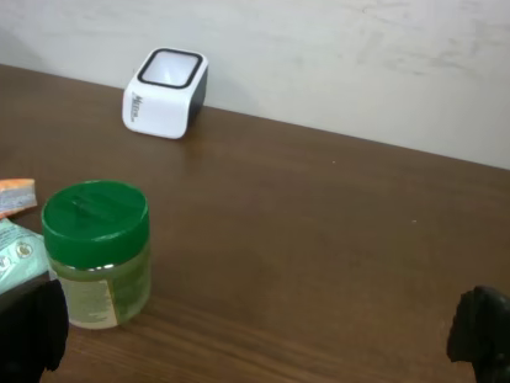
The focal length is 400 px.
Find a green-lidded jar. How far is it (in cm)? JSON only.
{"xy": [95, 212], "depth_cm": 25.8}
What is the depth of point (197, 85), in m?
0.55
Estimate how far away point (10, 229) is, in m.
0.30
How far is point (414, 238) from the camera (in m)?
0.42
